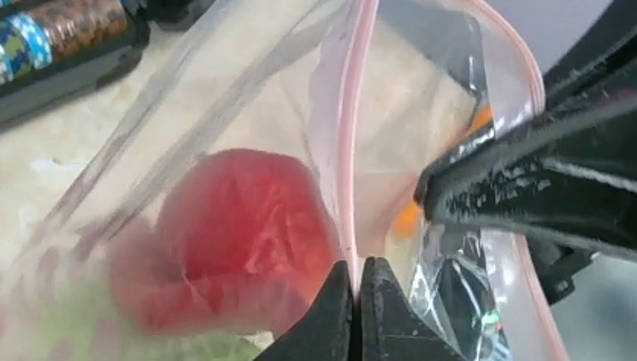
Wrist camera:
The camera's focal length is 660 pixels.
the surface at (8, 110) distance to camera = 47 cm
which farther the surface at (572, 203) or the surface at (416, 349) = the surface at (572, 203)
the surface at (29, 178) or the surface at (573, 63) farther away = the surface at (29, 178)
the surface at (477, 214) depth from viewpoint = 19 cm
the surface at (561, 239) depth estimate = 20 cm
